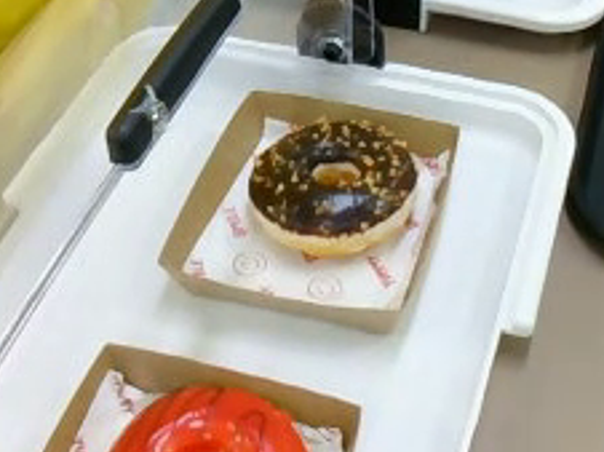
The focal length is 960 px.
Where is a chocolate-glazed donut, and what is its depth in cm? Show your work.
Pixel: (330, 188)
Edge pixels: (249, 188), (412, 188)
Span in pixels = 412 - 249 = 163 px
Real span ≈ 9.0 cm
Distance from the camera = focal length × real span / span in pixels = 960 × 9.0 / 163 = 53.0 cm
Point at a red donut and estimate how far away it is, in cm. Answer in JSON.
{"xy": [223, 429], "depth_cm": 40.4}
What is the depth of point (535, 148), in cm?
57.7
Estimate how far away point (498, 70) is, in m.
0.649
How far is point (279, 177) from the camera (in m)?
0.528
